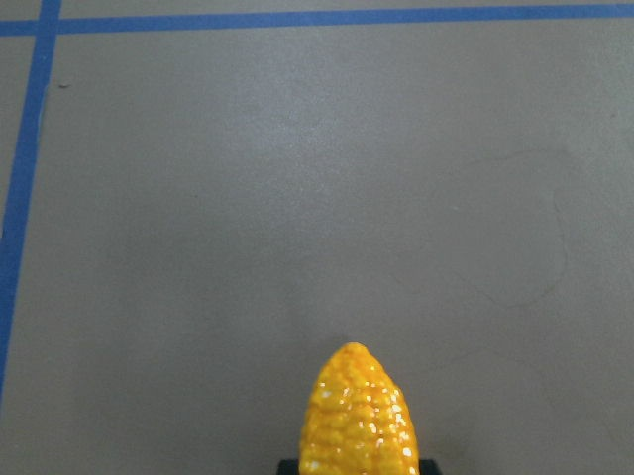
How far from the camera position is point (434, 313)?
188mm

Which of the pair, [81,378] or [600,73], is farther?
[600,73]

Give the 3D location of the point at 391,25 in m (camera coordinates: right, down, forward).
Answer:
(0.040, -0.113, 0.245)

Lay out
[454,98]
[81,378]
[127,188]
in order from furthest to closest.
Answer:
1. [454,98]
2. [127,188]
3. [81,378]

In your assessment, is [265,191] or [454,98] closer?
[265,191]

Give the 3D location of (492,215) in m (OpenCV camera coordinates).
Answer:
(0.080, -0.009, 0.207)

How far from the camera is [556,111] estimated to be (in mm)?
231

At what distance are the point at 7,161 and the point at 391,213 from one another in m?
0.171

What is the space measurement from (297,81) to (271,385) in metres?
0.144

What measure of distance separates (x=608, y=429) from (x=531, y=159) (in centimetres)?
12.0

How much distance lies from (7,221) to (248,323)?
11.1cm

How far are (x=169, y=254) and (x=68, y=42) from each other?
0.416 feet

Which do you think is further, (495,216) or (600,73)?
(600,73)

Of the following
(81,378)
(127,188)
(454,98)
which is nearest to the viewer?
(81,378)

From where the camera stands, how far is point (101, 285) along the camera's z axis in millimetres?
184

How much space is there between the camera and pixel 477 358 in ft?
0.600

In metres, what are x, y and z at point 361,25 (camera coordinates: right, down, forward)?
(0.023, -0.112, 0.243)

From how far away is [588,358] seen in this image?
186mm

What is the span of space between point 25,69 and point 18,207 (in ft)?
0.242

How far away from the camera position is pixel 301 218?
200mm

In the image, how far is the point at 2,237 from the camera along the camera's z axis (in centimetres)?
18.8

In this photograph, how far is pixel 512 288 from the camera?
0.195m

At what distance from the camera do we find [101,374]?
171 mm
